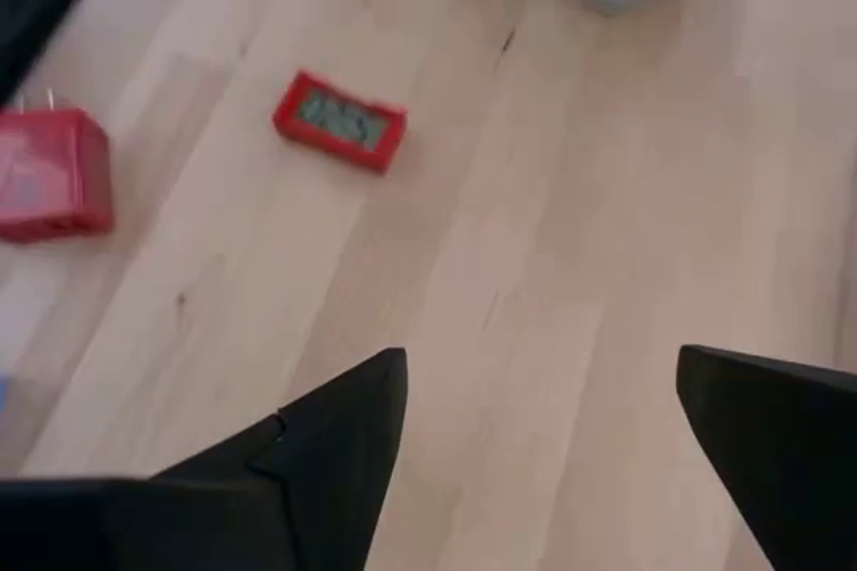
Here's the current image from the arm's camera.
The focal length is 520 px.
Question: How far is it from the fingertips to the red block at [53, 181]? A rough figure will do. Tell me briefly.
Answer: Distance from the claw tips to the red block at [53, 181] is estimated at 26 centimetres.

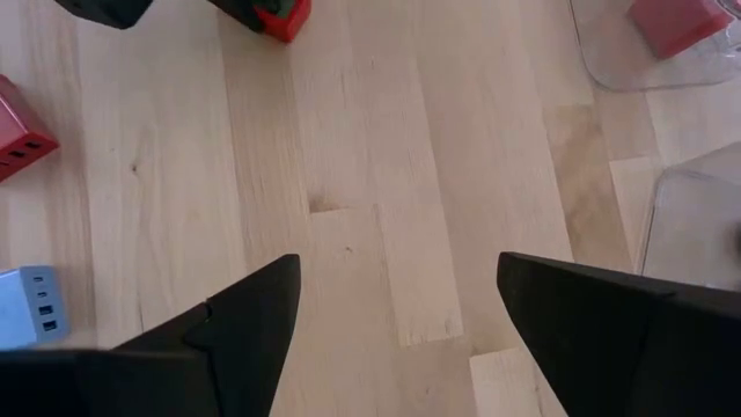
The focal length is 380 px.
Question: How far is it from the fingertips to the light-blue block at [35, 323]? A rough figure will do. Tell me briefly.
Answer: Distance from the claw tips to the light-blue block at [35, 323] is estimated at 23 centimetres.

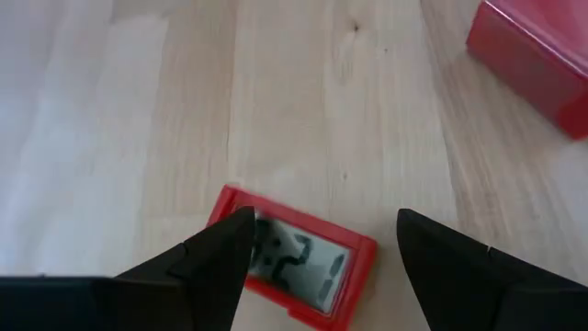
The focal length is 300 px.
Question: How far is it from the fingertips to the red block at [527, 39]? A rough figure will do. Tell me briefly.
Answer: Distance from the claw tips to the red block at [527, 39] is estimated at 9 centimetres.

